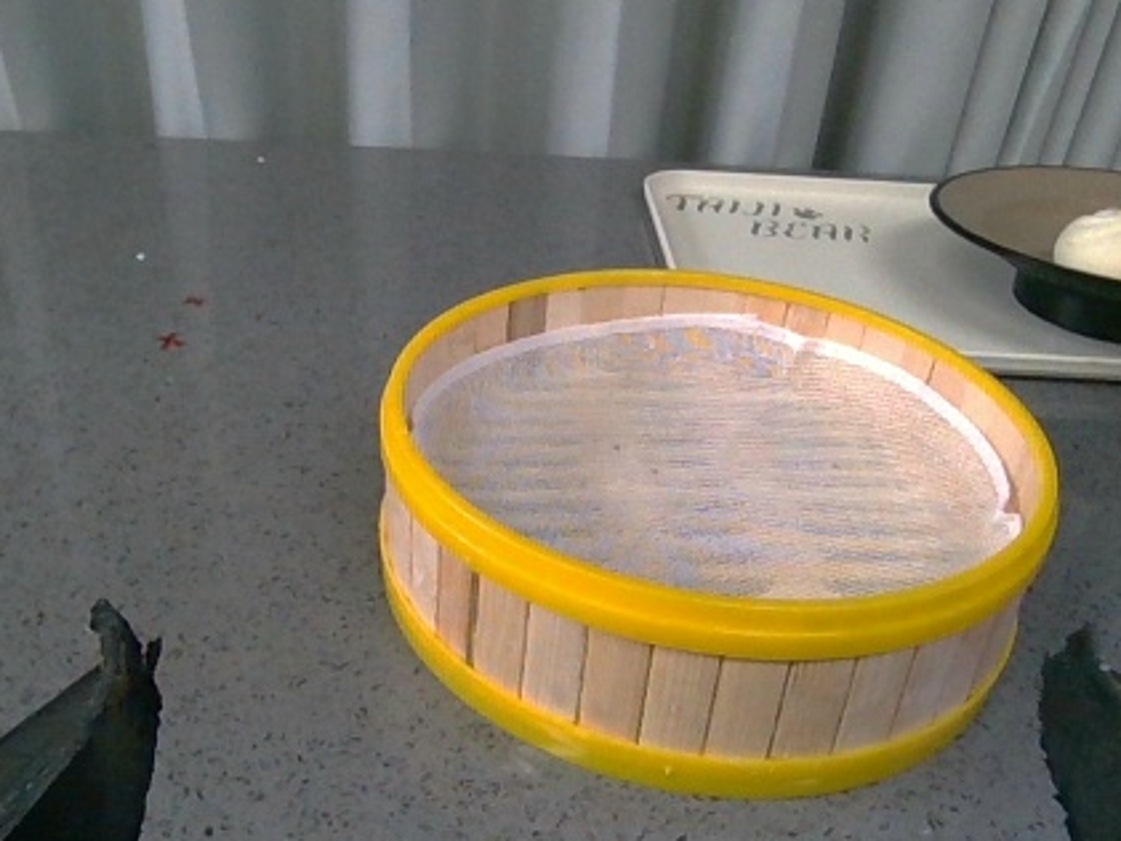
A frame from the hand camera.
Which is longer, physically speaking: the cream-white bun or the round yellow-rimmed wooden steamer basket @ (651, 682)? round yellow-rimmed wooden steamer basket
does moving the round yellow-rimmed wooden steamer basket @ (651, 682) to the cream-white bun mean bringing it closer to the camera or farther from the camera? farther
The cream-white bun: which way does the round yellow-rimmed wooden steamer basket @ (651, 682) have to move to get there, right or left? right
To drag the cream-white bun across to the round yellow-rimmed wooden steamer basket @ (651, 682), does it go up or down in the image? down
